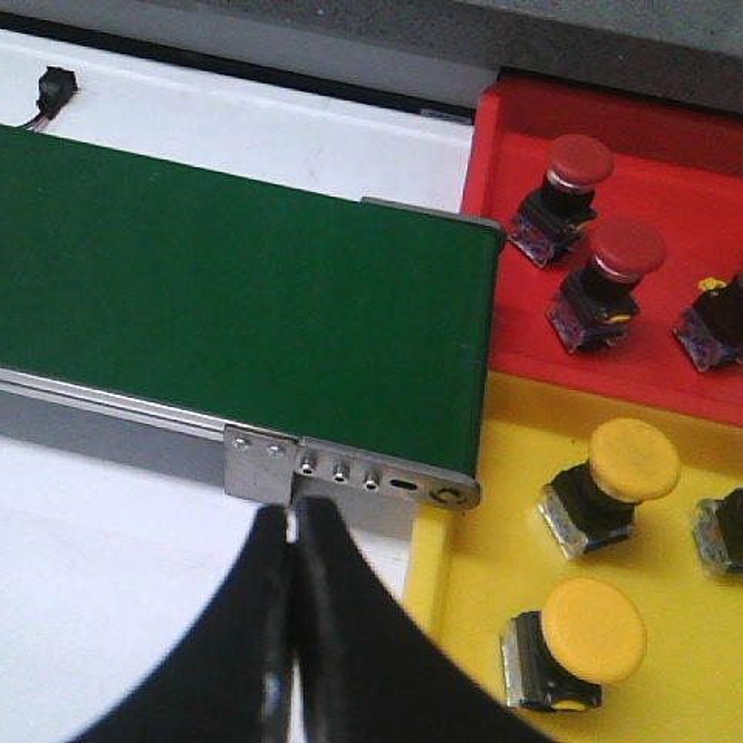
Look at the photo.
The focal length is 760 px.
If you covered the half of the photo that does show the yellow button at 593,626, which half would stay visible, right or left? Left.
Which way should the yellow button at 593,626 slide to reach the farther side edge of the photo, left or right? Left.
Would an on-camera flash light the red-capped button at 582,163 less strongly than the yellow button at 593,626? Yes.
